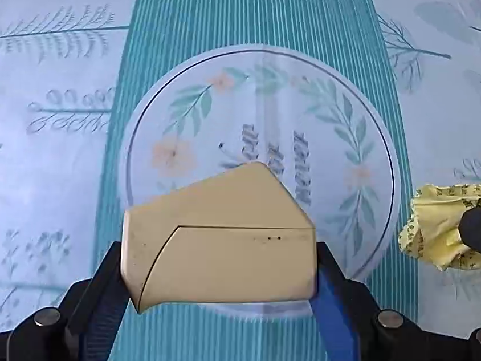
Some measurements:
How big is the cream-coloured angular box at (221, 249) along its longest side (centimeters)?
Probably 5.9 cm.
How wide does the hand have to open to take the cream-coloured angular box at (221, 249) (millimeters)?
Probably around 40 mm.
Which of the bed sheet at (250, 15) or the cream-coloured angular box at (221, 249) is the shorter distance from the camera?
The cream-coloured angular box sits closer.
